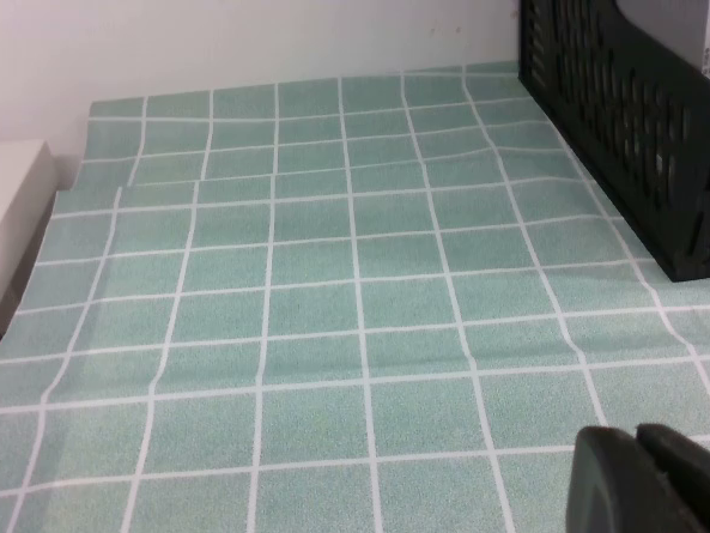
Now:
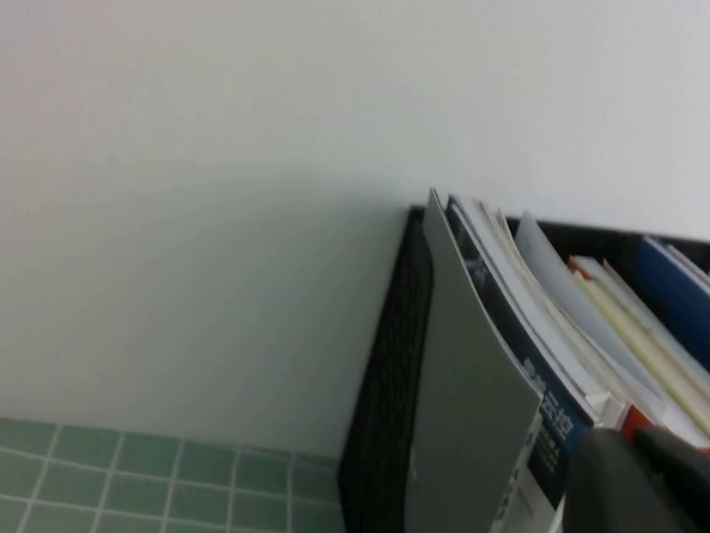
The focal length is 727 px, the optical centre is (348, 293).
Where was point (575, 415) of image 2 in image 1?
out of view
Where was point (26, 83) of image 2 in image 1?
out of view
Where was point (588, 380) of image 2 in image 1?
out of view
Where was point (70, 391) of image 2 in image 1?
[210, 51]
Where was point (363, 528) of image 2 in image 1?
[565, 80]
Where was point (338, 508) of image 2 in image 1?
[529, 99]
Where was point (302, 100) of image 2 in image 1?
out of view
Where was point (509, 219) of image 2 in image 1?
out of view
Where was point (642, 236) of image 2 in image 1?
out of view
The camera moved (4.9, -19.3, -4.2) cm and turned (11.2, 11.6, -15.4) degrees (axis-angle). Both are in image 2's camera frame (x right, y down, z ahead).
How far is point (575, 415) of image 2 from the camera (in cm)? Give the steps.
In image 1: out of view, so can't triangulate
Depth ≈ 30.9 cm
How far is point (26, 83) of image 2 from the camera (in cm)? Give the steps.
In image 1: out of view, so can't triangulate
Depth ≈ 47.7 cm
